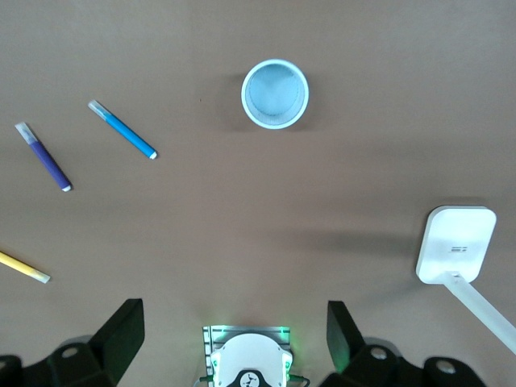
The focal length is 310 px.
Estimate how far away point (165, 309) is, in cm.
67.9
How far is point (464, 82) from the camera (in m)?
0.496
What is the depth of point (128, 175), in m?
0.564
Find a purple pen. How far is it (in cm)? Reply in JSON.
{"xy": [43, 157], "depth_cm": 54.3}
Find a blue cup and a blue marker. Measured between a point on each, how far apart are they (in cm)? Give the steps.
Blue cup: at (275, 93), depth ≈ 50.4 cm
Blue marker: at (122, 130), depth ≈ 52.5 cm
Difference in the image plane ≈ 26.2 cm
Depth difference = 52.5 - 50.4 = 2.1 cm
Distance = √(difference in the image plane² + depth difference²) = √(26.2² + 2.1²) = 26.3 cm
